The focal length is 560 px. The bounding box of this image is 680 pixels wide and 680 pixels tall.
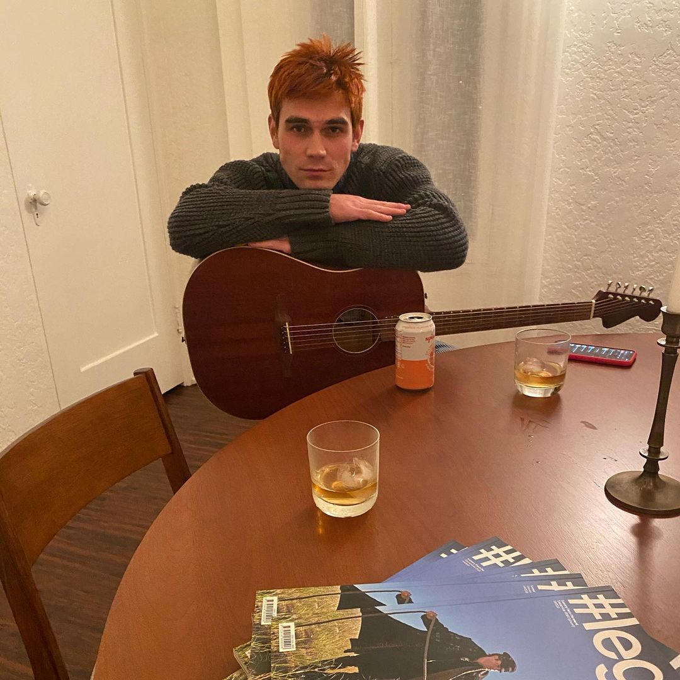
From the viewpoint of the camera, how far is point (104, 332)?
2457 mm

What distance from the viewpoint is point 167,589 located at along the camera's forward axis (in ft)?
1.82

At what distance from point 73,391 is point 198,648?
82.1 inches

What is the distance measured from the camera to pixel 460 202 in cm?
221

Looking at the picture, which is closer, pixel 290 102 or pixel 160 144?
pixel 290 102

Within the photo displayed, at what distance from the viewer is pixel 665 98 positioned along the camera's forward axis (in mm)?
1833

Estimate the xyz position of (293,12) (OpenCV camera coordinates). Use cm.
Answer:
(-18, -129, 220)

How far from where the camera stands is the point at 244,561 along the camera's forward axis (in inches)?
23.0

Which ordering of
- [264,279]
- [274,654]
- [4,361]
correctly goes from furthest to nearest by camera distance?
[4,361] > [264,279] > [274,654]

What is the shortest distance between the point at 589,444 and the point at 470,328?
566 millimetres

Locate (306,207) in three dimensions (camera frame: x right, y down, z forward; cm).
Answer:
(-8, -32, 134)

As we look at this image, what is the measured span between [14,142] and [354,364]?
1.55m

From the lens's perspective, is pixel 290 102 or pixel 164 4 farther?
pixel 164 4

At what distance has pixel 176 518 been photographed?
2.17ft

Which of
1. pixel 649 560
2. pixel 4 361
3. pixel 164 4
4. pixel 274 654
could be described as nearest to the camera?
pixel 274 654

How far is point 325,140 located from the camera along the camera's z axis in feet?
4.66

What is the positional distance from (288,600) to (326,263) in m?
0.98

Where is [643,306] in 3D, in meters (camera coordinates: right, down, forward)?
(0.70, -0.08, 1.29)

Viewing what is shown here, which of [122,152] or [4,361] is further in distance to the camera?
[122,152]

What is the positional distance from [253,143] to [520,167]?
1102 mm

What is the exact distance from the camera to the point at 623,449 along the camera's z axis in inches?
30.8

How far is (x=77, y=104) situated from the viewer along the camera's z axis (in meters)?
2.22

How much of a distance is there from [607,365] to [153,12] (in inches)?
96.0
